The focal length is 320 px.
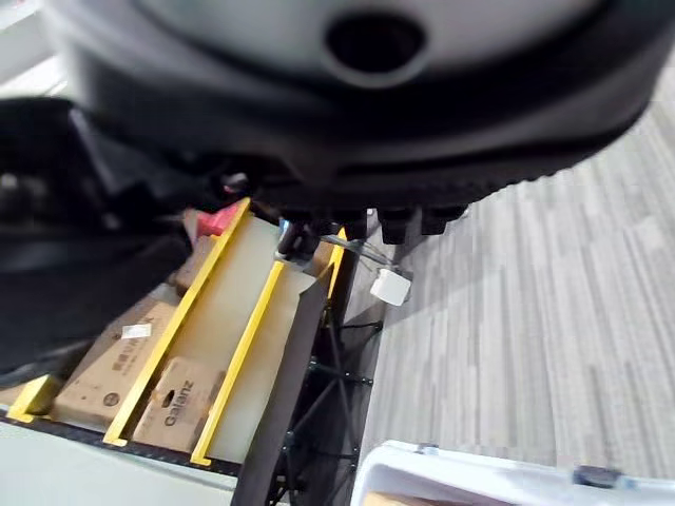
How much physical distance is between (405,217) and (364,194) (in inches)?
2.73

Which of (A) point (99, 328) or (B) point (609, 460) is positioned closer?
(A) point (99, 328)

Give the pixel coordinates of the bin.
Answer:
(474, 481)

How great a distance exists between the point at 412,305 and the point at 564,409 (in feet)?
2.408

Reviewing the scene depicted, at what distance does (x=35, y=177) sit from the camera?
5.5 cm

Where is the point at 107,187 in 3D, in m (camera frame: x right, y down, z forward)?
(-0.044, -0.013, 0.059)

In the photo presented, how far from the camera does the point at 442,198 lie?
0.072 metres

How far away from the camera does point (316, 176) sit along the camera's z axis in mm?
61

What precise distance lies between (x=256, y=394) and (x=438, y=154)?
200.1 centimetres

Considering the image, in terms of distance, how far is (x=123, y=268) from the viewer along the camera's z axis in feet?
0.213

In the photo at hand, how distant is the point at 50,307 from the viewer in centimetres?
6.2

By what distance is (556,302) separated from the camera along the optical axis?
2.759ft

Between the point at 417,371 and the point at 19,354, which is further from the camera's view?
the point at 417,371

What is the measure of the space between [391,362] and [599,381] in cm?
82.7

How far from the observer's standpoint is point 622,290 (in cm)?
71.0

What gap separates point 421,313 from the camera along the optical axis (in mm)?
1348

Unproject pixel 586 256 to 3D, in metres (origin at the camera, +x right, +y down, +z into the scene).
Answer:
(0.620, -0.004, 0.812)
